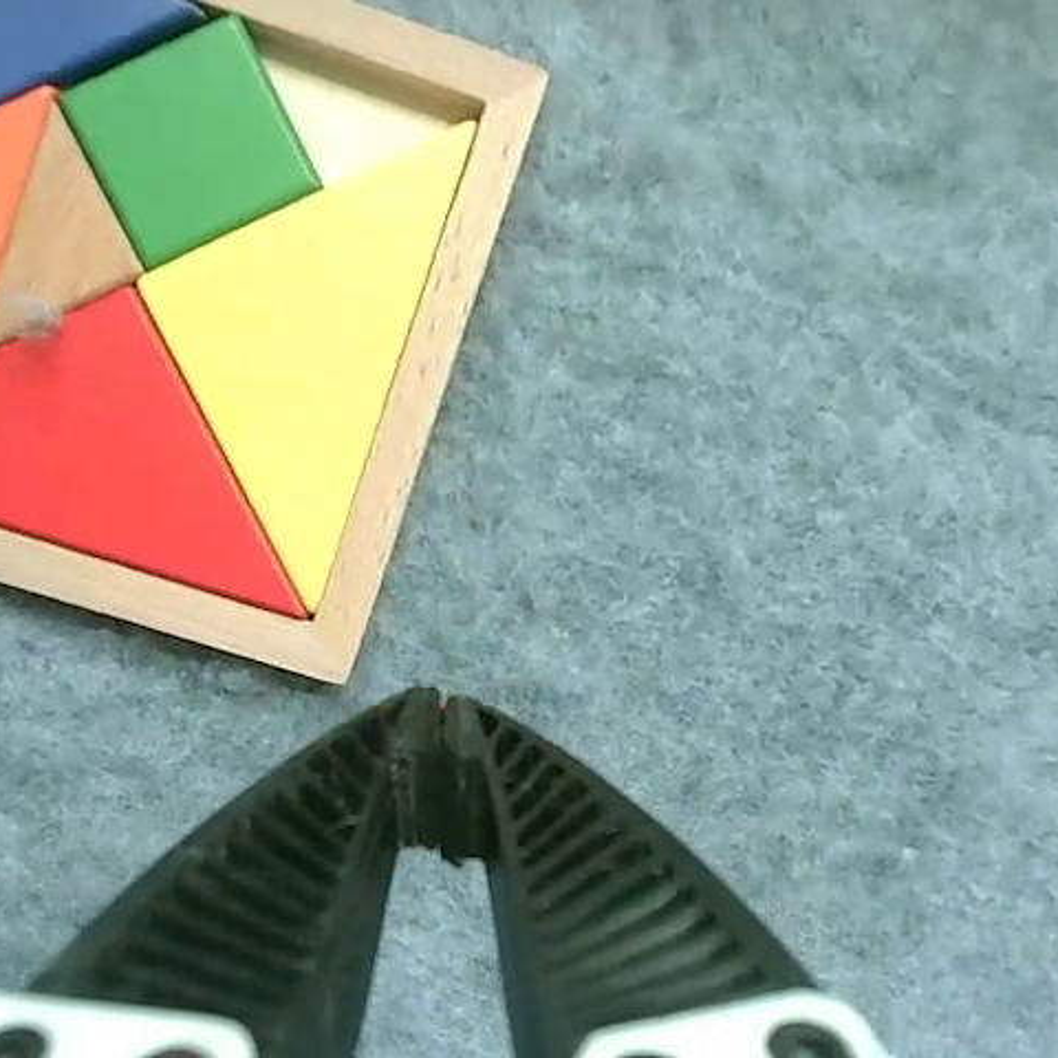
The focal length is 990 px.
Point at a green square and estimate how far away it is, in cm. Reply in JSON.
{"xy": [186, 133], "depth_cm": 17.9}
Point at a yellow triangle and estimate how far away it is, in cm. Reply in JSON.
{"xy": [285, 318], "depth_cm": 18.2}
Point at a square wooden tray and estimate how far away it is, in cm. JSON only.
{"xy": [366, 45], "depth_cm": 18.3}
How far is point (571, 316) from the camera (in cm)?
19.6
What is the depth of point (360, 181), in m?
0.183
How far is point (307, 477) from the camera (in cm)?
18.4
